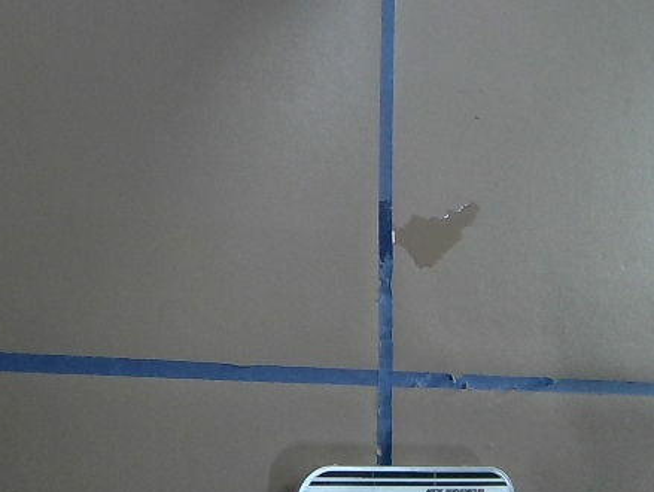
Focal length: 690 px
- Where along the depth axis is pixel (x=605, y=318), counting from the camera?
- 52.6 cm
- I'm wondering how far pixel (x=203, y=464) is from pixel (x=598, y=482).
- 28.6 cm
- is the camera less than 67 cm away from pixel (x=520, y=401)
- yes
